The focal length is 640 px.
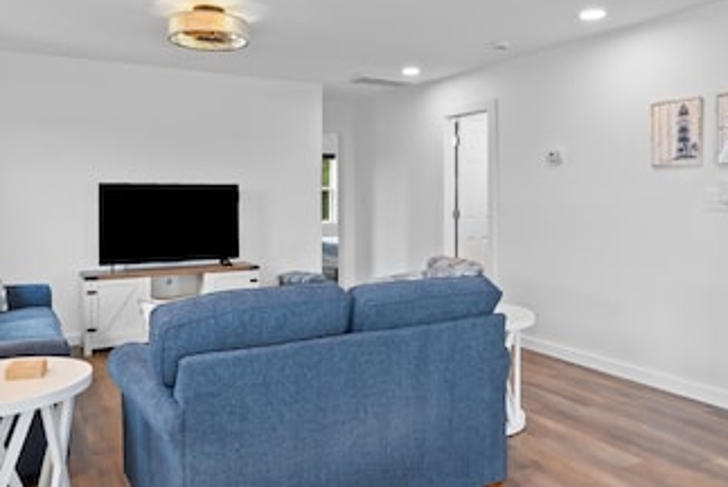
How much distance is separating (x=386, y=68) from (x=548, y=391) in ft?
9.90

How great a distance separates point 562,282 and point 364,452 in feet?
9.91

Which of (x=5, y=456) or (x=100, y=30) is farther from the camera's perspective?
(x=100, y=30)

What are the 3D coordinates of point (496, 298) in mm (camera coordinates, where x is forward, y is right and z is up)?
(2628, 539, -215)

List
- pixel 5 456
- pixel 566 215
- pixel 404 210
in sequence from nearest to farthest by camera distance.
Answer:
pixel 5 456 < pixel 566 215 < pixel 404 210

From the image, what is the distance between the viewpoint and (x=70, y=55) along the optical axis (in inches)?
197

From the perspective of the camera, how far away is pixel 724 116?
3.73 meters

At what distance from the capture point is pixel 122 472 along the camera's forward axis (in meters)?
2.98

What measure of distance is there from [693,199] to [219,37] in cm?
304

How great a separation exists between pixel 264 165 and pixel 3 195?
2.21m

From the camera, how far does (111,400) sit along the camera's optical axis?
158 inches

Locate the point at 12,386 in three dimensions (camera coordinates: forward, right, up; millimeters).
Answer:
(2158, -1168, -468)

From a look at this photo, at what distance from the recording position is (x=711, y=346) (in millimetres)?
3901

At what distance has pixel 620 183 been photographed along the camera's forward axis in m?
4.40

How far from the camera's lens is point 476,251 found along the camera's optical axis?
21.0ft

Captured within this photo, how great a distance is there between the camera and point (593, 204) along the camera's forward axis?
15.1ft

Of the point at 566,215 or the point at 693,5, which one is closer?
the point at 693,5

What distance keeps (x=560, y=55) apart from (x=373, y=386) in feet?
11.5

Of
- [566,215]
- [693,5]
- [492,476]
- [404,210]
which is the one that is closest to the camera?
[492,476]

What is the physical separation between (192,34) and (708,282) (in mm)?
3414

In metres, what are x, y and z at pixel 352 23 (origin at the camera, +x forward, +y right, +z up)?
(4.12, -0.07, 1.46)

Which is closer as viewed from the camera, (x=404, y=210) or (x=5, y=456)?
(x=5, y=456)

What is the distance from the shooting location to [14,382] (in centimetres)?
221
